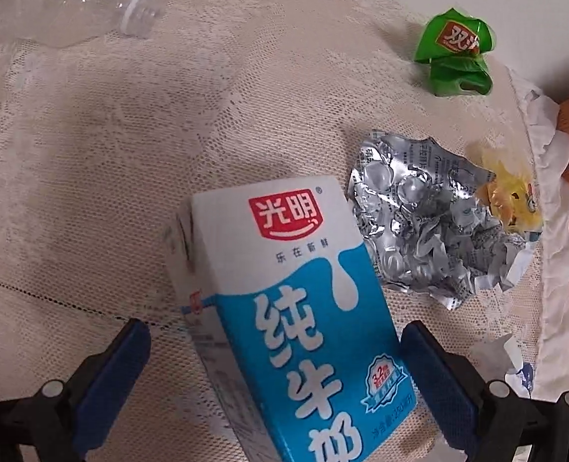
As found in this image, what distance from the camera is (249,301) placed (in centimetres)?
8.3

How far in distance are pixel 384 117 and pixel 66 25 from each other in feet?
0.748

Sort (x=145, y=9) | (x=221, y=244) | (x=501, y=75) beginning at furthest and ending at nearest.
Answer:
(x=501, y=75) → (x=145, y=9) → (x=221, y=244)

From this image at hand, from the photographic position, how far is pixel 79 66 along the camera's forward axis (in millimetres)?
136

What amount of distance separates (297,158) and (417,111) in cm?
9.9

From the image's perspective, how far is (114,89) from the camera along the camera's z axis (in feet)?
0.457

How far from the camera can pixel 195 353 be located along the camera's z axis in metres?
0.125

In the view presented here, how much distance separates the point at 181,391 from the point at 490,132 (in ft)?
0.920

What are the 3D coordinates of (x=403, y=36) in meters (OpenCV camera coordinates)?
(0.098, -0.159, 0.201)

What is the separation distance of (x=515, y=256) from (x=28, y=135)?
0.251m

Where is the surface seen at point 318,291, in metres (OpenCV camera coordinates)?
(0.011, 0.019, 0.095)

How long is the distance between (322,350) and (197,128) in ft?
0.391

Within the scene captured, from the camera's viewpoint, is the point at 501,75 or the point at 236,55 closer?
the point at 236,55

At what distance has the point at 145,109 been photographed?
14.1 cm

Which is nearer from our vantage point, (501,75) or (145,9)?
(145,9)

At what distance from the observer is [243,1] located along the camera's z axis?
0.171 m

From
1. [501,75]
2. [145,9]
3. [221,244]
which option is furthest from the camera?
[501,75]

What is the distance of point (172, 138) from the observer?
142mm

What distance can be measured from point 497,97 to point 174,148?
11.13 inches

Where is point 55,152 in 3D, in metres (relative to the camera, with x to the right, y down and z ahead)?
(-0.119, -0.043, 0.125)

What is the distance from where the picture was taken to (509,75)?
0.241 metres

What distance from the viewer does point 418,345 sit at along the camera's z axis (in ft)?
0.307

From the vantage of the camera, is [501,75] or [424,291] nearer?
[424,291]
